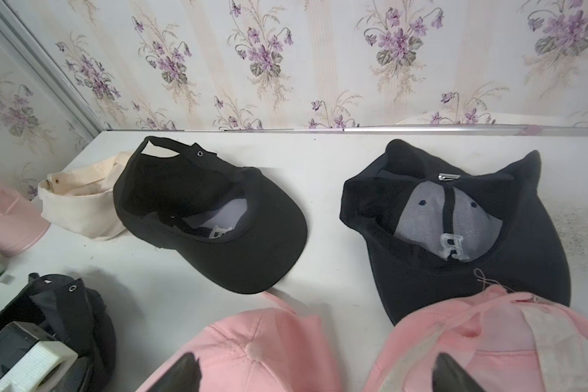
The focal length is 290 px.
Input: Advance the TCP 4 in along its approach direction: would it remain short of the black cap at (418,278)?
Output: Yes.
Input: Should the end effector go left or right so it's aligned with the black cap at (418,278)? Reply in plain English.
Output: Right!
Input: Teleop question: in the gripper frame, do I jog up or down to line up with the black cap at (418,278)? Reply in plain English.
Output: Shift down.
